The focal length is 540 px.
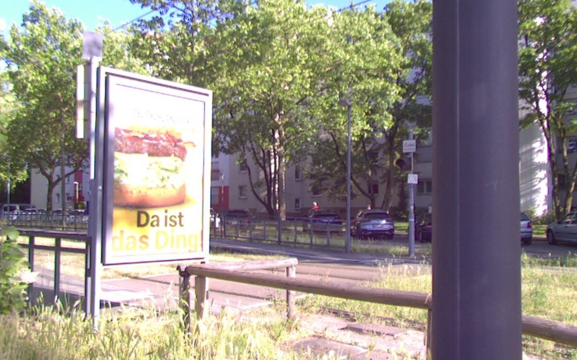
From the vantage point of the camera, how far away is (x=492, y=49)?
1940mm

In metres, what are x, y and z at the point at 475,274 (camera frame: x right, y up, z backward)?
(3.81, -1.89, -10.94)

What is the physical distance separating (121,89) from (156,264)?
182cm

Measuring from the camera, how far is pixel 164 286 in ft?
31.0

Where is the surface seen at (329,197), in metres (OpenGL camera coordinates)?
(3.95, -1.68, -51.86)

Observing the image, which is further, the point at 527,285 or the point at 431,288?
the point at 527,285

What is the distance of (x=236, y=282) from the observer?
1001cm

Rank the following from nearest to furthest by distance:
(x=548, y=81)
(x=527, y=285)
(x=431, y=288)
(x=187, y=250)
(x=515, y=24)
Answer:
(x=515, y=24) → (x=187, y=250) → (x=431, y=288) → (x=527, y=285) → (x=548, y=81)

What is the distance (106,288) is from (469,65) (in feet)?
27.8

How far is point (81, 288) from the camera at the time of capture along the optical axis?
896cm

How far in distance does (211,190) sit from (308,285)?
3921mm

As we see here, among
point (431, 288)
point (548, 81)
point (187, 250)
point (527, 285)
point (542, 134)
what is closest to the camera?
point (187, 250)

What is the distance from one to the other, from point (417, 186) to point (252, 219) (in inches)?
1192

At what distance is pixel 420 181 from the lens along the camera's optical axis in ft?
153

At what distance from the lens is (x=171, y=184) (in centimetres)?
591

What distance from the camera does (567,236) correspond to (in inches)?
833

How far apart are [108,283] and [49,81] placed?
2441cm

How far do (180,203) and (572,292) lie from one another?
6632mm

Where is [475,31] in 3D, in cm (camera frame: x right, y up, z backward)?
(68, 53, -199)

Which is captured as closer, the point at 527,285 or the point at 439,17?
the point at 439,17

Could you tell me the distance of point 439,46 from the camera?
2.10m

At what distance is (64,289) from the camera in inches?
350

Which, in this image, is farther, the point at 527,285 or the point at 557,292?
the point at 527,285
